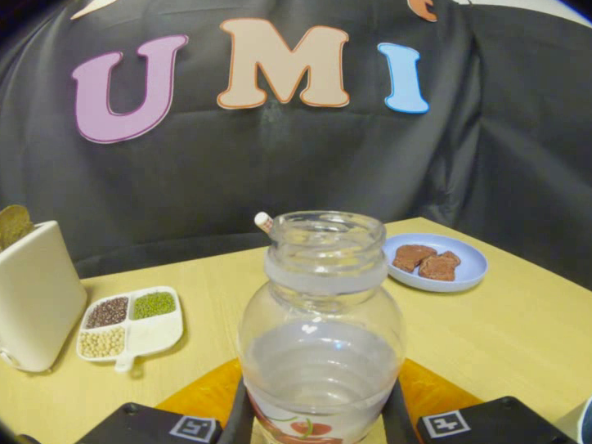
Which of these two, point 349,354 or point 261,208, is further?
point 261,208

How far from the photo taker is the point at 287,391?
0.240 feet

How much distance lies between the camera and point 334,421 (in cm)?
6.9

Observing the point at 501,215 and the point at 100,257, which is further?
the point at 501,215

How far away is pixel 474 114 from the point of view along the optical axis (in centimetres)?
76.7

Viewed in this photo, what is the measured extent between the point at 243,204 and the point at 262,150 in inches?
5.75

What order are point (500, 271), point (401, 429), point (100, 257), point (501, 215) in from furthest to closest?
point (501, 215) > point (100, 257) > point (500, 271) > point (401, 429)

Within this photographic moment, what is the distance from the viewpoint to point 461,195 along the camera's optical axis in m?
0.805

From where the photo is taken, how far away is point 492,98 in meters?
0.727

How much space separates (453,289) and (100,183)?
2.307 ft

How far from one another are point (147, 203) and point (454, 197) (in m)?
0.901

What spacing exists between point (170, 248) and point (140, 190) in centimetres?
17.0

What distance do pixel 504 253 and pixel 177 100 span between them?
0.784 metres

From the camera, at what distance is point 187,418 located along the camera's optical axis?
0.060 metres

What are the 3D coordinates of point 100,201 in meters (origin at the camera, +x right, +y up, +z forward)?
(-0.436, 0.067, 0.476)

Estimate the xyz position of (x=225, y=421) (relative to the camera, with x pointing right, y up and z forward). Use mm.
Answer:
(-28, -79, 66)

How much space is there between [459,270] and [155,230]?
0.616 metres

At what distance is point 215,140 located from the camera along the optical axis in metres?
0.530

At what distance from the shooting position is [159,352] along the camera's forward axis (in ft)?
0.767

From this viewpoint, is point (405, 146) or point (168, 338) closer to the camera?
point (168, 338)

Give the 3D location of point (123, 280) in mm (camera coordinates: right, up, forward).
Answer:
(-307, -106, 388)

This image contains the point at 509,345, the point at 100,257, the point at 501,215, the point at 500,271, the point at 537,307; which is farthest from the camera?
the point at 501,215

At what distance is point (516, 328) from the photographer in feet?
0.754
